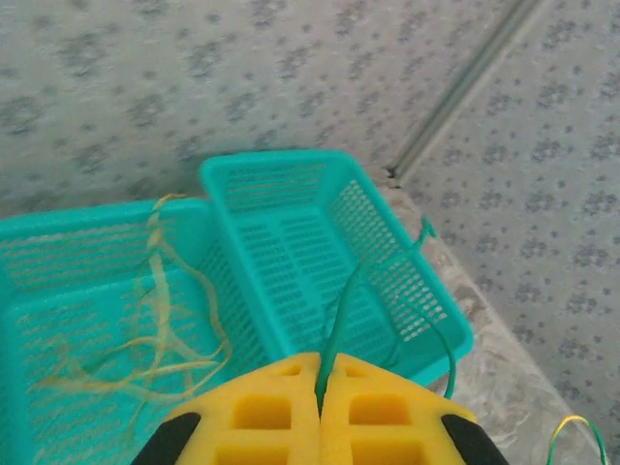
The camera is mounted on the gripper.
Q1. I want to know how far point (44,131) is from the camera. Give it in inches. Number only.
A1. 14.9

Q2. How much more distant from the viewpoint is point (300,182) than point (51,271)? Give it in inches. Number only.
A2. 7.7

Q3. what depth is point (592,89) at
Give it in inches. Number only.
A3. 21.9

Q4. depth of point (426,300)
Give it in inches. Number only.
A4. 20.8

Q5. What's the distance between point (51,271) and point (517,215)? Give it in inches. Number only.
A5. 28.0

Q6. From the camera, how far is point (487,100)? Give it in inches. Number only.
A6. 26.7

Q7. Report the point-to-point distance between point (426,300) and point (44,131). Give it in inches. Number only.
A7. 19.5

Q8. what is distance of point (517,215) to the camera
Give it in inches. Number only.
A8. 26.9

